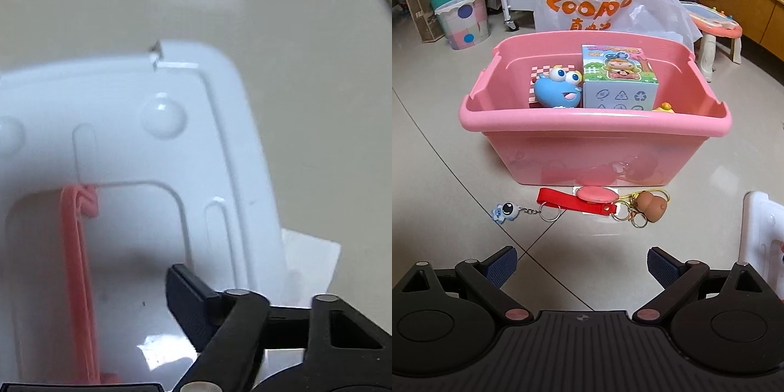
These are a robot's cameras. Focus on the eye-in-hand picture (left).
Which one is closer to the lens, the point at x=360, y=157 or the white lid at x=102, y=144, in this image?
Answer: the white lid at x=102, y=144
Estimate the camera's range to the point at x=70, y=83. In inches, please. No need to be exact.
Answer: 9 inches
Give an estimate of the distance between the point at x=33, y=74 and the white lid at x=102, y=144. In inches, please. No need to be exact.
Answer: 2 inches
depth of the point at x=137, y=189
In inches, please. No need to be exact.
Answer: 8 inches
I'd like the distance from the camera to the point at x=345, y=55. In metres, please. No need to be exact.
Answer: 0.29 metres
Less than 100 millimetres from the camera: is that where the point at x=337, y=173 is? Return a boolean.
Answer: false
